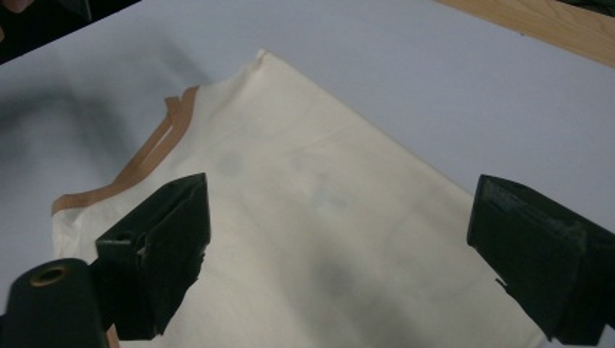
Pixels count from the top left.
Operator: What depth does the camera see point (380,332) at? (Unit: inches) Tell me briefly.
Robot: Close to 6.2 inches.
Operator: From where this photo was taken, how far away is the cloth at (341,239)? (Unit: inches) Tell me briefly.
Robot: About 7.4 inches from the camera.
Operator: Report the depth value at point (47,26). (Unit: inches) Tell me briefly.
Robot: Maybe 16.8 inches.
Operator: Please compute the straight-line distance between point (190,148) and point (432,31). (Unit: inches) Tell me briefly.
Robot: Estimated: 9.3 inches.
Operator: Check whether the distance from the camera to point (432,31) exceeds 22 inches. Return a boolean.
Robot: False
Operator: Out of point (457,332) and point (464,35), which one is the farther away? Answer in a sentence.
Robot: It would be point (464,35).
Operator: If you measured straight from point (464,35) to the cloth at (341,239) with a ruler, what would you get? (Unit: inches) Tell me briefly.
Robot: roughly 8.6 inches
